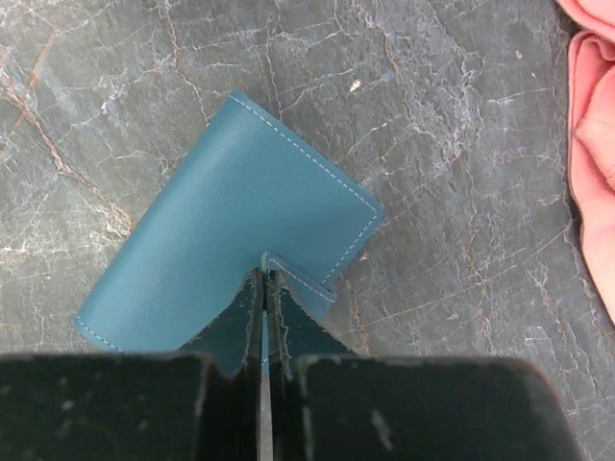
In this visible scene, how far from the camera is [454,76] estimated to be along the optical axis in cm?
18.0

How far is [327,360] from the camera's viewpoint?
0.110ft

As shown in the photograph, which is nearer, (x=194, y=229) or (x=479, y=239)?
(x=194, y=229)

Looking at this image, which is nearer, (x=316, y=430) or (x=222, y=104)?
(x=316, y=430)

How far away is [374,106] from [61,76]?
0.12 meters

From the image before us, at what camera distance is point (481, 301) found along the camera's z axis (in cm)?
21.0

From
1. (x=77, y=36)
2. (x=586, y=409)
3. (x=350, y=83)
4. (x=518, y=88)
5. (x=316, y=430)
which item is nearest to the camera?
(x=316, y=430)

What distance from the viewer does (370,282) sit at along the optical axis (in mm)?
191

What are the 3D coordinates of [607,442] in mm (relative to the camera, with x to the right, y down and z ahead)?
(174, 123, 256)

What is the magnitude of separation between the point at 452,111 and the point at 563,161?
64 mm

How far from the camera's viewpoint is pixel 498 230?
0.666 ft

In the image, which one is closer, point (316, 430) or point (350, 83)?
point (316, 430)

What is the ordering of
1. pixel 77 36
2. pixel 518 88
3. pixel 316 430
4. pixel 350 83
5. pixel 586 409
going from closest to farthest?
pixel 316 430, pixel 77 36, pixel 350 83, pixel 518 88, pixel 586 409

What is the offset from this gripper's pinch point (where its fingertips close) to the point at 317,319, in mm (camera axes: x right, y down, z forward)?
(19, 17, 14)

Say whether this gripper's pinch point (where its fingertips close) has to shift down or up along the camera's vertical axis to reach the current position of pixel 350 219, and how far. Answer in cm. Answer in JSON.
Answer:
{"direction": "up", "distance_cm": 2.1}

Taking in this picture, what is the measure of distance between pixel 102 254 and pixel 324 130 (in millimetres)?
102

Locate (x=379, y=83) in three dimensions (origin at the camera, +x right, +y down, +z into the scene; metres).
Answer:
(0.029, -0.060, 0.172)

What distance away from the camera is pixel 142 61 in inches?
5.77

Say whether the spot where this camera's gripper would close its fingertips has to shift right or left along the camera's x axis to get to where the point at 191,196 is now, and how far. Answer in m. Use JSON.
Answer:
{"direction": "left", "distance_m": 0.026}

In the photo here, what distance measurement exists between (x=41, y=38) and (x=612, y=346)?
1.006 ft

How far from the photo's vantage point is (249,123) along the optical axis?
14.2cm

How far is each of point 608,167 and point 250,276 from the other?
0.17 metres

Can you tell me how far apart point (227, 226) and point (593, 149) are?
0.540ft

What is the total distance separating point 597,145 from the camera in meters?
0.19

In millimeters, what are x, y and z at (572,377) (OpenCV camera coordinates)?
(143, 80, 237)

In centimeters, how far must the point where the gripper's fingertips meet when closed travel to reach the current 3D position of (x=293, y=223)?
2.2

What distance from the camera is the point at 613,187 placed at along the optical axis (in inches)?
7.75
